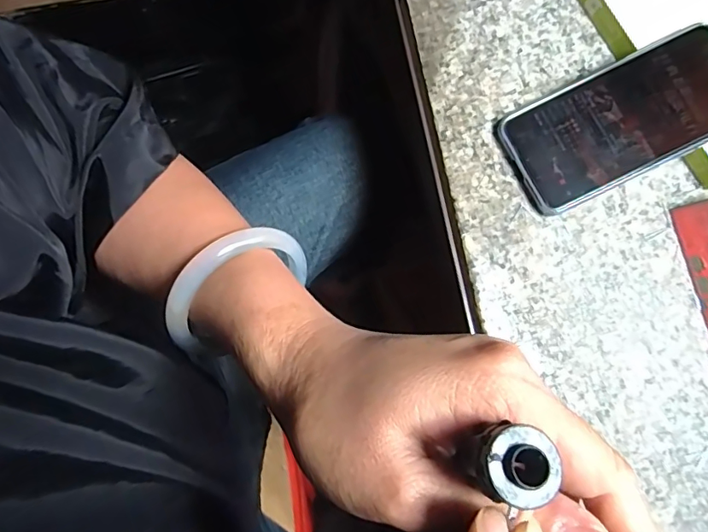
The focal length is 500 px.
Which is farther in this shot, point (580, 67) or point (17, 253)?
point (580, 67)

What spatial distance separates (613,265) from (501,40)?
0.179 metres

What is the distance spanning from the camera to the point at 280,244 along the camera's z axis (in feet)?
0.758

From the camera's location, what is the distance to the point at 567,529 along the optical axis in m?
0.136

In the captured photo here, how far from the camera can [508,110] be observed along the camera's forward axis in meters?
0.357

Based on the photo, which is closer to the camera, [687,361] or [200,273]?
[200,273]

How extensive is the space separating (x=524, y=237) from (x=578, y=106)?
9.7 centimetres

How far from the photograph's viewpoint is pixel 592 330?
336 millimetres

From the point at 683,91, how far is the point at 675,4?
7.3 centimetres

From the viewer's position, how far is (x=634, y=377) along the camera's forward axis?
0.333m

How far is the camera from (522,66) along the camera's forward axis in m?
0.364

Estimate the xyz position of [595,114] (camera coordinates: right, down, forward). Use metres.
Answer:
(0.163, -0.102, 0.339)

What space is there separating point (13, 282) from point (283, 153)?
29.8 centimetres

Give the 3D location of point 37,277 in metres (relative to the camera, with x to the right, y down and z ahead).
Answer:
(-0.129, 0.004, 0.202)

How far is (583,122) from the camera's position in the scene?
1.114ft

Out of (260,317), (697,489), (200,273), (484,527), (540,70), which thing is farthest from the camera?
(540,70)

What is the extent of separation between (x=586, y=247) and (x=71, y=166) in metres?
0.314

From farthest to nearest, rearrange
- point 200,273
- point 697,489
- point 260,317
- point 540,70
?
1. point 540,70
2. point 697,489
3. point 200,273
4. point 260,317

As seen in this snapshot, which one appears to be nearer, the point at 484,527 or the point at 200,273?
the point at 484,527

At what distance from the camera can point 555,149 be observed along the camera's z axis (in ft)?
1.113

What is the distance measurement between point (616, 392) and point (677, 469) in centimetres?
5.9

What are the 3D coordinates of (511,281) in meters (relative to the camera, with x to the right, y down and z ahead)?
(0.105, 0.010, 0.337)

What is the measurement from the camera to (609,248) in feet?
1.134
